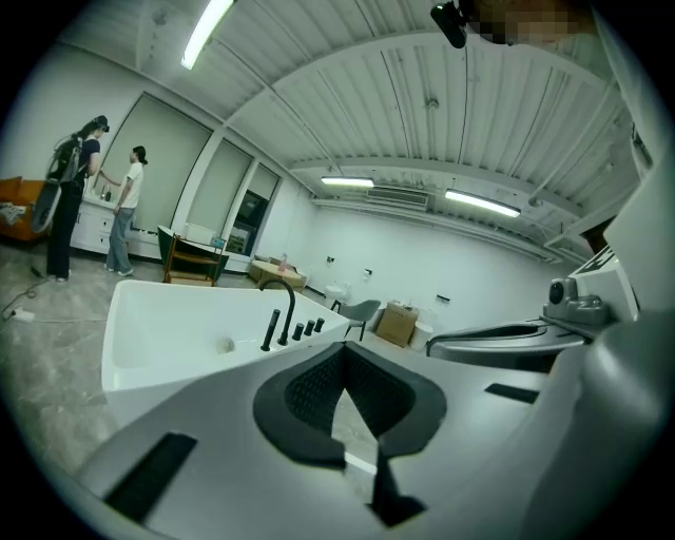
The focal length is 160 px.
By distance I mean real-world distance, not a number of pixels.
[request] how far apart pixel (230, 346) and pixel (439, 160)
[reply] 3.05 m
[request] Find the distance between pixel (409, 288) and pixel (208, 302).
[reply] 3.26 m
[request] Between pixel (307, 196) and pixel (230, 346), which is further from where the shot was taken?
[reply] Pixel (307, 196)
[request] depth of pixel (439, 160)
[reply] 1.72 m
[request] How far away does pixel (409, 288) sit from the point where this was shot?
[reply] 3.14 m
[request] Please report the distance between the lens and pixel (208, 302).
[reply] 0.86 m
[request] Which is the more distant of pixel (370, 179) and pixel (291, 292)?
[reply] Pixel (370, 179)
